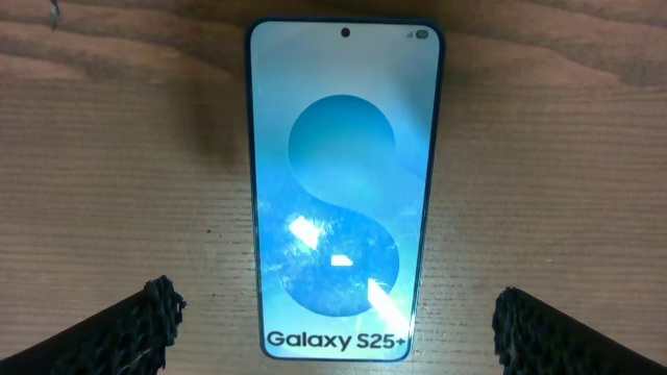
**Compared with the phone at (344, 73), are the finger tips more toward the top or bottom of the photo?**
bottom

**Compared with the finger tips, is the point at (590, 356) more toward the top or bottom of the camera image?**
bottom

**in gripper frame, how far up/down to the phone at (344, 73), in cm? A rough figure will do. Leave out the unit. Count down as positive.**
-5

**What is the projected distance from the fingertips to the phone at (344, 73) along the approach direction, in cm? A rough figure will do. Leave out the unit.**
7

